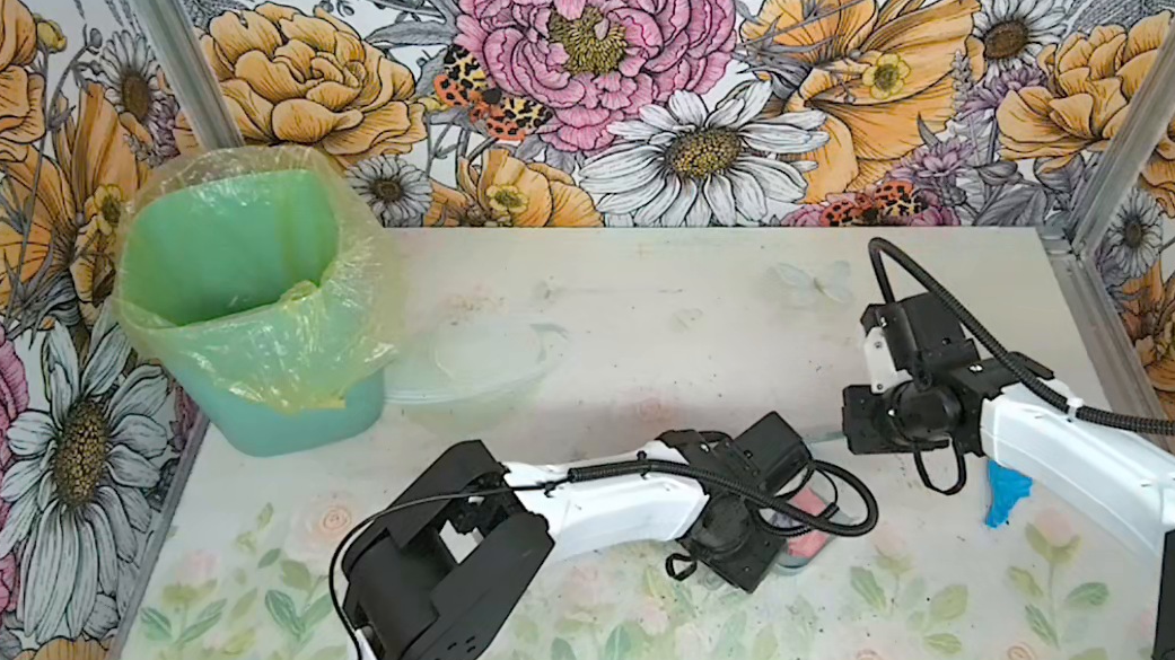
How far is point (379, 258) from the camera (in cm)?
84.7
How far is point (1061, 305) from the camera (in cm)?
116.4
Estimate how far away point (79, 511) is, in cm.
85.3
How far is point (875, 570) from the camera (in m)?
0.920
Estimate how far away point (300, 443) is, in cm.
100.5
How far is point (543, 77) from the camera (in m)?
1.066
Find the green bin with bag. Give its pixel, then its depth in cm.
(266, 279), 100.0 cm
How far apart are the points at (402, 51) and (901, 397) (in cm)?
70.8
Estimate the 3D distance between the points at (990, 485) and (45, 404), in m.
0.979
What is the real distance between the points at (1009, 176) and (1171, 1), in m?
0.286
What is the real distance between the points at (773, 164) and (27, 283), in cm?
85.6
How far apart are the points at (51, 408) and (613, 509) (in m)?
0.589
